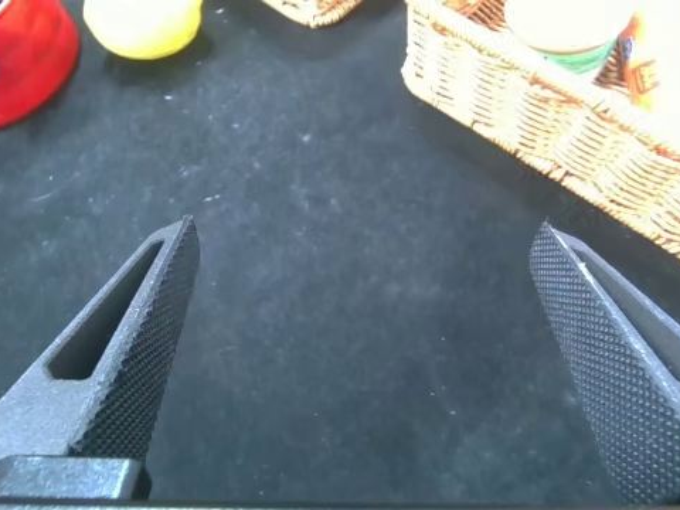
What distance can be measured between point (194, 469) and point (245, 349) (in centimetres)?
6.5

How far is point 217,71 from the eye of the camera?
1.132 feet

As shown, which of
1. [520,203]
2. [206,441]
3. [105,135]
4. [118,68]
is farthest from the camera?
[118,68]

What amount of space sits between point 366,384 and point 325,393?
22 millimetres

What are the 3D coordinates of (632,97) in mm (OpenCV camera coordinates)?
(165, -89, 262)

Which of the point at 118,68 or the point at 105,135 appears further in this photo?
the point at 118,68

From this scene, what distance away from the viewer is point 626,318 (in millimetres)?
101

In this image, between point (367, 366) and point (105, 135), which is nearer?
point (367, 366)

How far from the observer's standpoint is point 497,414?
0.219 meters

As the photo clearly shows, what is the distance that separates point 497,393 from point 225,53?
0.305 metres

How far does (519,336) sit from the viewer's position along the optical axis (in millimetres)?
233

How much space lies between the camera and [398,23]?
0.340m

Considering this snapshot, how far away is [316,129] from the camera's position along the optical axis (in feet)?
1.012

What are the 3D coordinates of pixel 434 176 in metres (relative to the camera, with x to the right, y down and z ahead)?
(0.057, -0.047, 0.280)

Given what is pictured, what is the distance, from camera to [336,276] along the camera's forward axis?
0.858 feet

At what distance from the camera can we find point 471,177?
27.6 centimetres

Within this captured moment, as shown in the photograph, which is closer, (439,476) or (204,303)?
(439,476)

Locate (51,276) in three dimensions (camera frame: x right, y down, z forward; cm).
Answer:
(-18.4, 1.4, 28.7)

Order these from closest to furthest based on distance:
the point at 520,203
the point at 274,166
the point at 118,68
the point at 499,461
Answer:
1. the point at 499,461
2. the point at 520,203
3. the point at 274,166
4. the point at 118,68

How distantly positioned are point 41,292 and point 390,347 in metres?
0.220

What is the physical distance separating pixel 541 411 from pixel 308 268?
14.0 centimetres

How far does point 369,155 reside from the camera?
0.294 metres

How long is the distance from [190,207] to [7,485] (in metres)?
0.247
